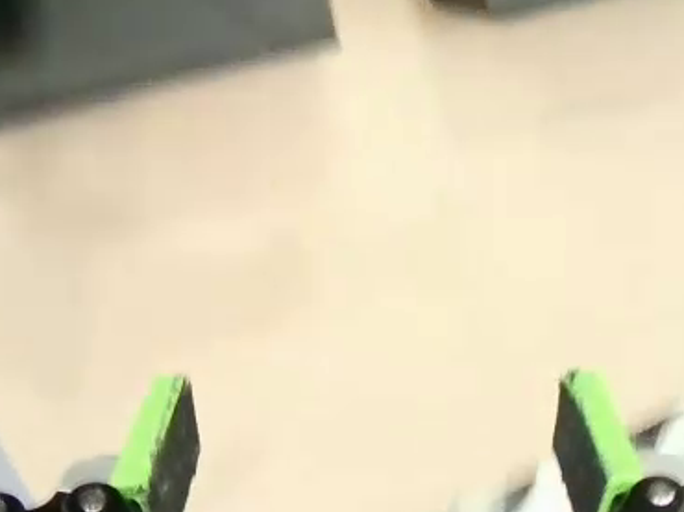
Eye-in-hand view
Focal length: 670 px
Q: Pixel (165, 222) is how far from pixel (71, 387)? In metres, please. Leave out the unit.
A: 0.105
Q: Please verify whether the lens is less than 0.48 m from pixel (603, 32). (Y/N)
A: Y
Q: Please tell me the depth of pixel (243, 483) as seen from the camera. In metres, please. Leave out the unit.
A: 0.362
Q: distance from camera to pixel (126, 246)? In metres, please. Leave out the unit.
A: 0.323
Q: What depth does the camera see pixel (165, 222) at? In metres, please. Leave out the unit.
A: 0.323
